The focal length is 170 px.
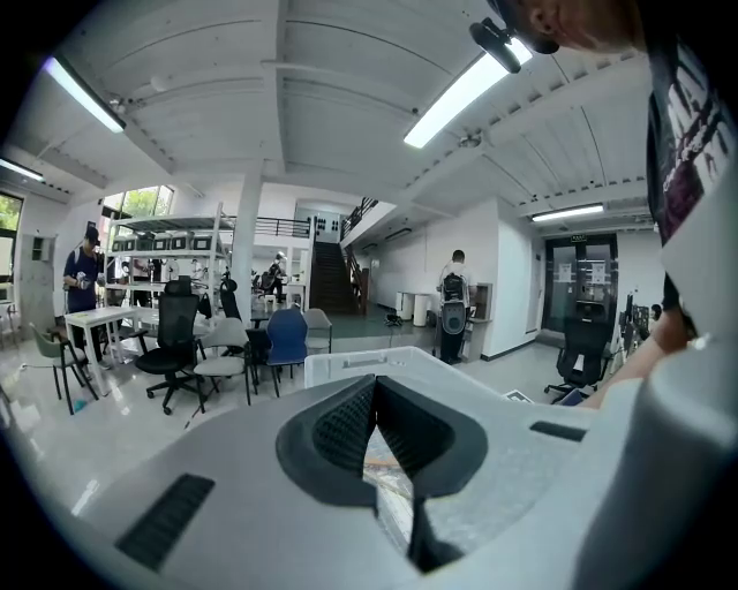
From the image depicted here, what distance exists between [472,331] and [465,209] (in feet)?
7.564

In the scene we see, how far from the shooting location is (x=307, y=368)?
491 mm

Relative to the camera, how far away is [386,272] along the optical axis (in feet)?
18.789

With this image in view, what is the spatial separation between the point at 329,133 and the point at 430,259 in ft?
10.467

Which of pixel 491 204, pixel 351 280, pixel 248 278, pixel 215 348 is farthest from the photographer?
pixel 351 280

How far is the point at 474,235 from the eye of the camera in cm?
281.6

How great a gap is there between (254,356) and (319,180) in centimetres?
256.3

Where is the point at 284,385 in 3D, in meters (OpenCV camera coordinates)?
(-0.997, 1.066, 1.739)

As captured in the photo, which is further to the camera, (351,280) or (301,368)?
(351,280)

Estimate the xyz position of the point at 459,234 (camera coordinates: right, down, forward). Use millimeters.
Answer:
(1747, -1159, 3136)

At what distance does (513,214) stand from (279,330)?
4.179 metres

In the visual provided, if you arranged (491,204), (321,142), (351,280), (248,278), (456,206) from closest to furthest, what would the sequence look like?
(321,142) < (248,278) < (491,204) < (456,206) < (351,280)

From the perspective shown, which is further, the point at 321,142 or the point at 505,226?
the point at 505,226

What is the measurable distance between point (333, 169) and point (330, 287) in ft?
10.547

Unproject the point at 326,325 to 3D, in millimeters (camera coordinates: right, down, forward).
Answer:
(-552, 408, 2110)

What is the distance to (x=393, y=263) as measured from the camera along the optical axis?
537.3 cm

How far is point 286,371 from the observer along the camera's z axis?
2035mm

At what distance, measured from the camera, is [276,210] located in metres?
5.800

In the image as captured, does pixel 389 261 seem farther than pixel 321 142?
Yes

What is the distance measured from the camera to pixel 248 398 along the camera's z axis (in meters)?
1.222

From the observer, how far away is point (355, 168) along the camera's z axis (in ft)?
7.339

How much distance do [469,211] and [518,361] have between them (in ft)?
9.557

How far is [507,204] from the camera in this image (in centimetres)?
248.9
